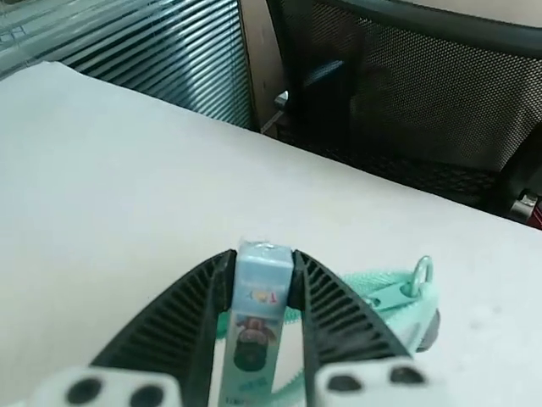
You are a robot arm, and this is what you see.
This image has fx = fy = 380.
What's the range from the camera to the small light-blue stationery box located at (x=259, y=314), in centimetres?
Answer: 13cm
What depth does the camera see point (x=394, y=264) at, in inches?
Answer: 16in
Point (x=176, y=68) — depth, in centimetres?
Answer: 98cm
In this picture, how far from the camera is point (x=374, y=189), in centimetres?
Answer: 48cm
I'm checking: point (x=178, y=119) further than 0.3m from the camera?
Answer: Yes
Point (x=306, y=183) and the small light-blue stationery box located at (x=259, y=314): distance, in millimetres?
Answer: 361mm
